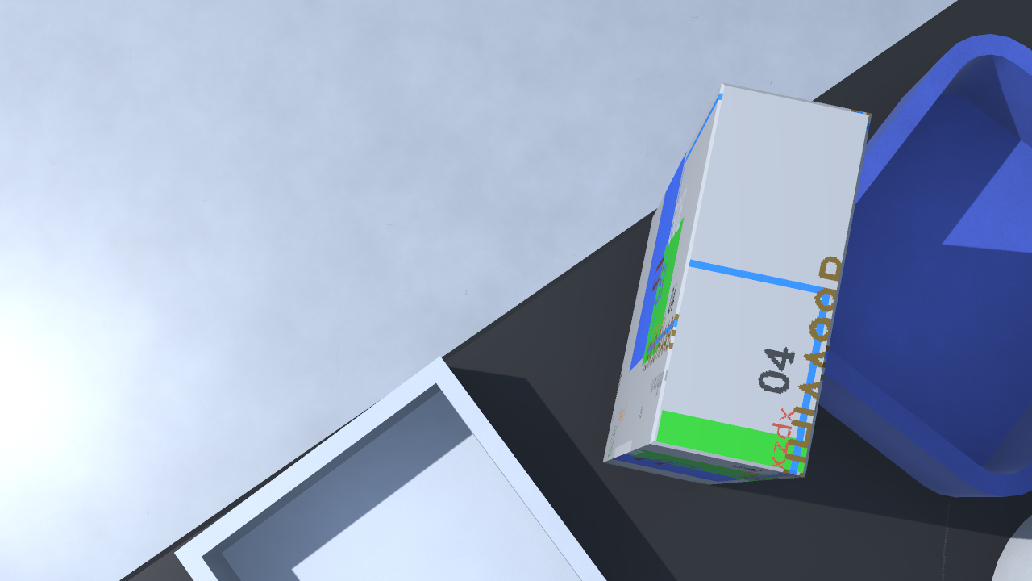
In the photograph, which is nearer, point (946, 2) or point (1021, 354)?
point (1021, 354)

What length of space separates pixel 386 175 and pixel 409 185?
2.0 cm

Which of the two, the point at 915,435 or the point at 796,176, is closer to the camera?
the point at 796,176

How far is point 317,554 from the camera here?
510 mm

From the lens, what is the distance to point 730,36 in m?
1.204

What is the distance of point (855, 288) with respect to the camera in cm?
52.4

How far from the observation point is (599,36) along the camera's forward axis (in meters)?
1.204

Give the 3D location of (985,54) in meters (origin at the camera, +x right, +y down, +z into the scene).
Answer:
(0.153, -0.077, 0.487)

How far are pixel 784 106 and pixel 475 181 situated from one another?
2.746 feet

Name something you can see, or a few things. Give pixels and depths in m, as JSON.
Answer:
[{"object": "bin", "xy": [944, 279], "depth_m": 0.524}]

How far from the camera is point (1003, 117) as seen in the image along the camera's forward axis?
0.526m

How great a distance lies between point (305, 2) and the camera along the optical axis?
3.958ft

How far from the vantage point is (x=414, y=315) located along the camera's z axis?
1171mm

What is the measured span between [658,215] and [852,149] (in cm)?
14.8

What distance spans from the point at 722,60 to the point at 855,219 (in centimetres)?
69.4

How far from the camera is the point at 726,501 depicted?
1.694ft

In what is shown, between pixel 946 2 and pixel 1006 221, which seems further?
pixel 946 2

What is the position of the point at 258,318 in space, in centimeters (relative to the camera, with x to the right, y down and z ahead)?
(-20.2, 2.2, 117.0)
